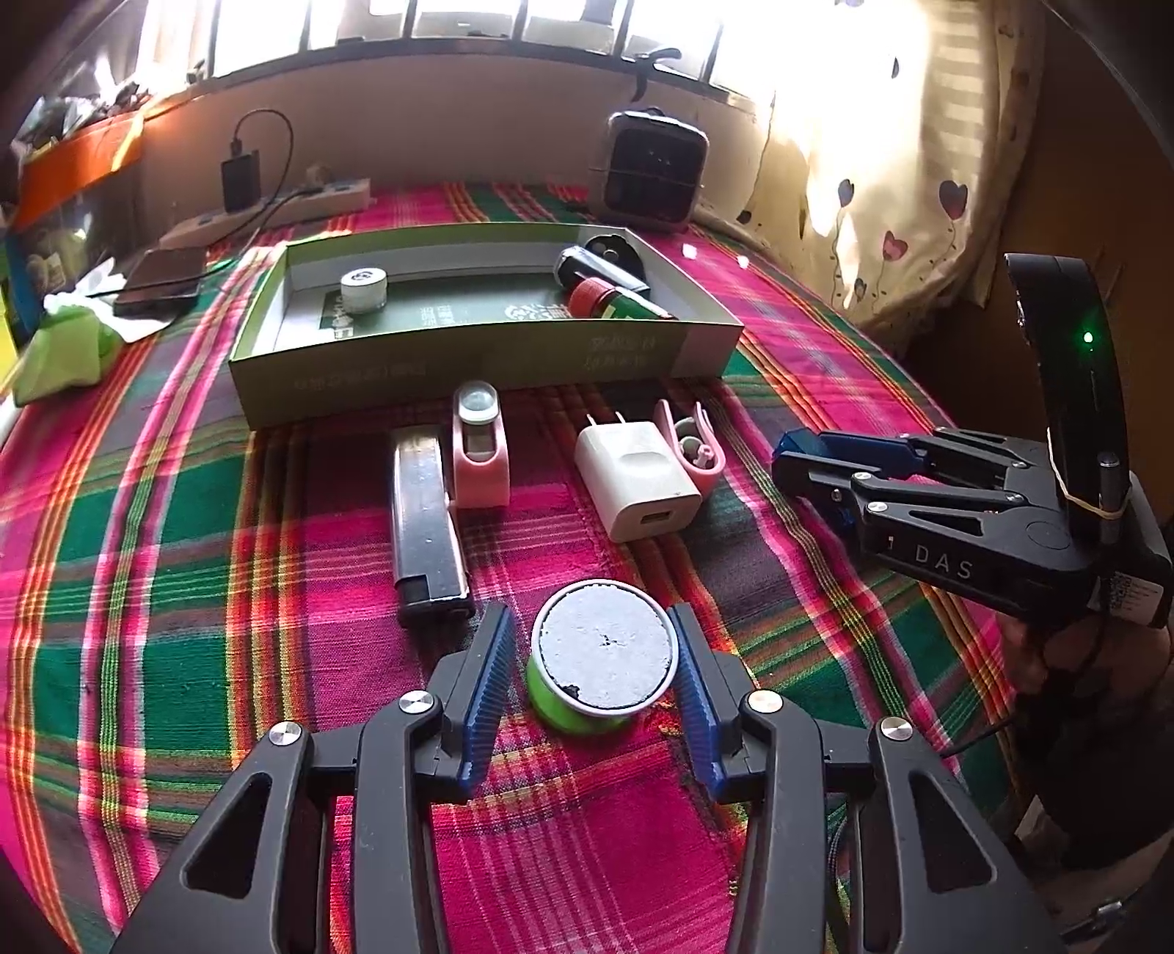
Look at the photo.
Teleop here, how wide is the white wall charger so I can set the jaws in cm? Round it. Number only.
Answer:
3
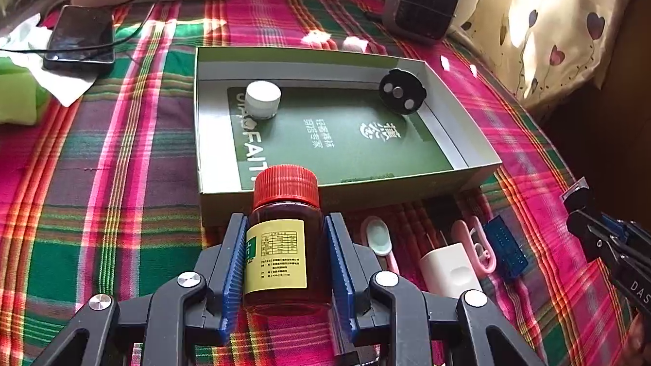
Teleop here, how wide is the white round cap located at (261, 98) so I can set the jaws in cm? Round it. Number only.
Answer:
3
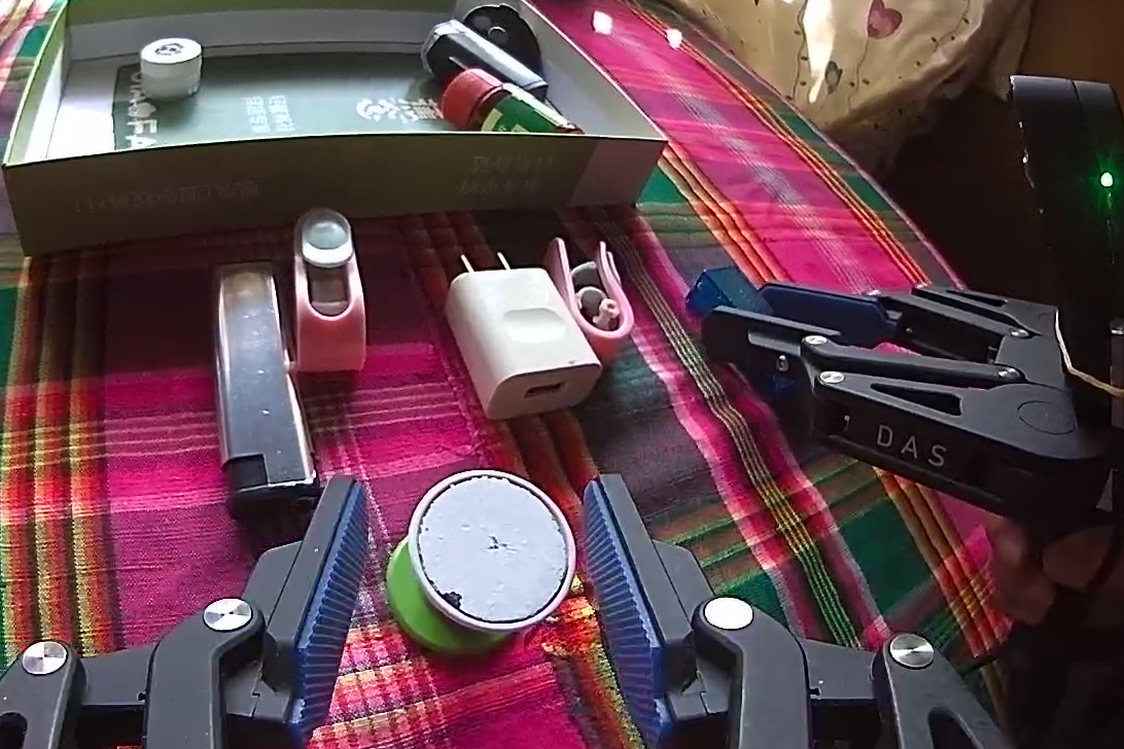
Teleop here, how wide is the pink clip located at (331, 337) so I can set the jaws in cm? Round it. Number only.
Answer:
2
